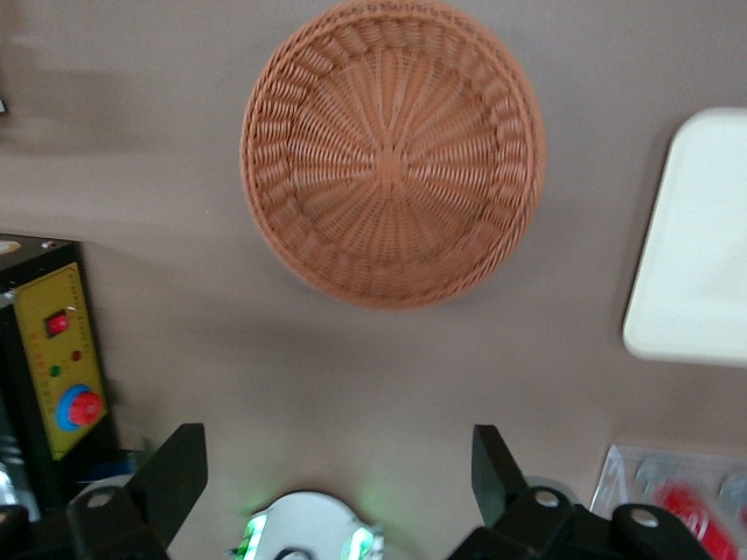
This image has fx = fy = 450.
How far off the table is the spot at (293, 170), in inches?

0.6 inches

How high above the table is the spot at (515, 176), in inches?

1.7 inches

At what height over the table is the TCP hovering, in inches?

14.6 inches

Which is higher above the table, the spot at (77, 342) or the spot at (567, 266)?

the spot at (77, 342)

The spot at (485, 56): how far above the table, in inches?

2.3 inches

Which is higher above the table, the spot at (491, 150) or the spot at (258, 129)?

the spot at (258, 129)

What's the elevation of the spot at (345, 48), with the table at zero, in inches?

1.2 inches

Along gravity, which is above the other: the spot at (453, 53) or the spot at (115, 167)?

the spot at (453, 53)

